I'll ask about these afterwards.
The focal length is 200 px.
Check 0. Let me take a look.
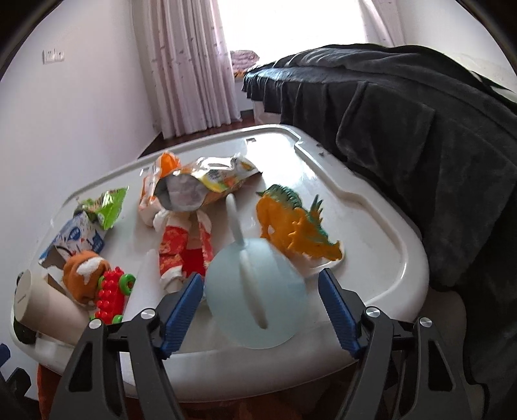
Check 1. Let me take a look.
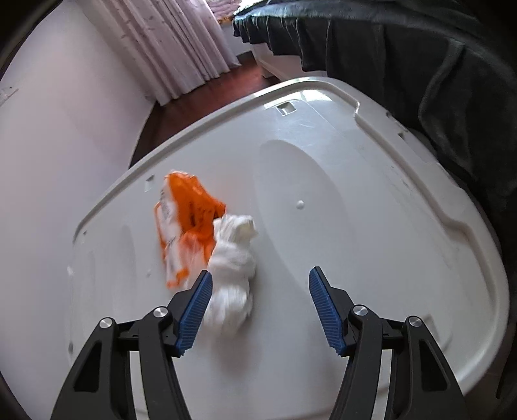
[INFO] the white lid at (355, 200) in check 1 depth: 152 millimetres
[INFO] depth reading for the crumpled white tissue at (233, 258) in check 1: 134 millimetres
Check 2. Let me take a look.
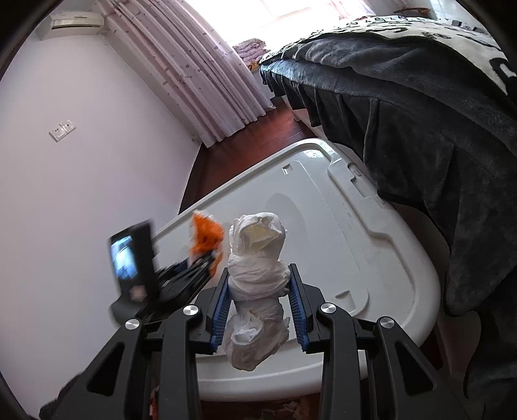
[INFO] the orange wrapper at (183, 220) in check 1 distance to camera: 158 millimetres
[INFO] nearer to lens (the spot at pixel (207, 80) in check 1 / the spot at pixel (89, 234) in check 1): the spot at pixel (89, 234) in check 1
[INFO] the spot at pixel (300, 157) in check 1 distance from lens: 192 millimetres
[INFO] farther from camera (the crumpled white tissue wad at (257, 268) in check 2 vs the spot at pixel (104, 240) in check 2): the spot at pixel (104, 240) in check 2
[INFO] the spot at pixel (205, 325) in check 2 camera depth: 70 millimetres
